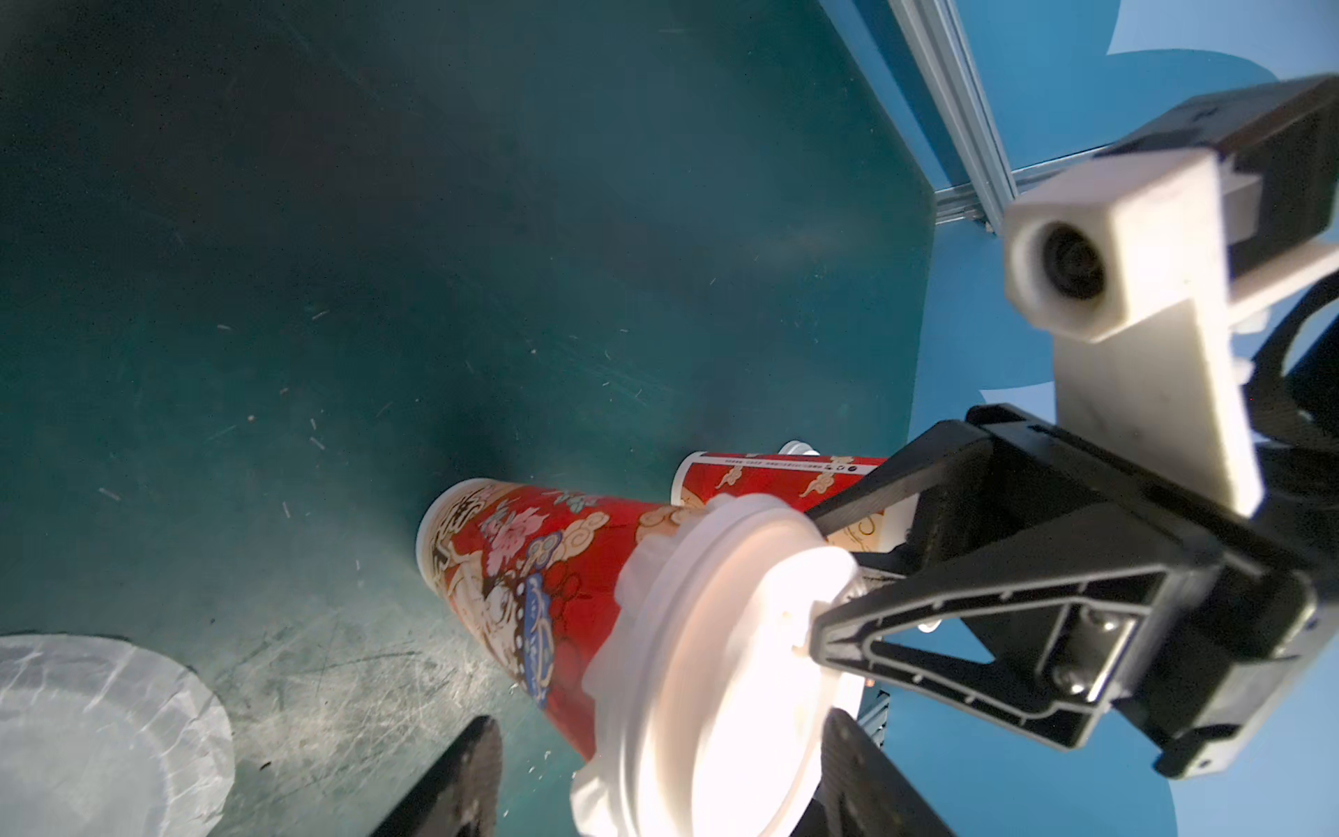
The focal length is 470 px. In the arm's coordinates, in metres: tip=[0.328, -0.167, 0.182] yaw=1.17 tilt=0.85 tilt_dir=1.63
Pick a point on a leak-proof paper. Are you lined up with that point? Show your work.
Leak-proof paper: at (628, 579)
Going straight down, the gripper lands at: (657, 714)
Offset right in the picture ~ 0.009 m (measured in the arm's xy plane; from this camera angle, the point appears left of the landing spot)
Offset up in the picture ~ 0.019 m
Picture right, in the arm's axes = (cos(yaw), sin(yaw)) = (cos(1.17), sin(1.17)) = (0.390, 0.921)
Picture up, in the arm's axes = (-sin(yaw), cos(yaw)) = (-0.921, 0.390)
Move = offset right * picture right + offset up * picture up = 0.009 * (0.390, 0.921) + 0.019 * (-0.921, 0.390) = (-0.014, 0.016) m
Target = tip + move = (0.328, -0.167) + (-0.014, 0.016) = (0.314, -0.151) m
Distance to move = sqrt((-0.014)**2 + 0.016**2) = 0.021 m
Lined up (within 0.02 m)? 0.021 >= 0.02, so no
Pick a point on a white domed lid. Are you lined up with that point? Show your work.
White domed lid: at (724, 653)
Going straight down, the gripper lands at: (657, 714)
Offset right in the picture ~ 0.012 m
Offset up in the picture ~ 0.010 m
Picture right, in the arm's axes = (cos(yaw), sin(yaw)) = (cos(1.17), sin(1.17)) = (0.390, 0.921)
Picture up, in the arm's axes = (-sin(yaw), cos(yaw)) = (-0.921, 0.390)
Move = offset right * picture right + offset up * picture up = 0.012 * (0.390, 0.921) + 0.010 * (-0.921, 0.390) = (-0.005, 0.015) m
Target = tip + move = (0.328, -0.167) + (-0.005, 0.015) = (0.323, -0.152) m
Distance to move = sqrt((-0.005)**2 + 0.015**2) = 0.016 m
Lined up (within 0.02 m)? 0.016 < 0.02, so yes
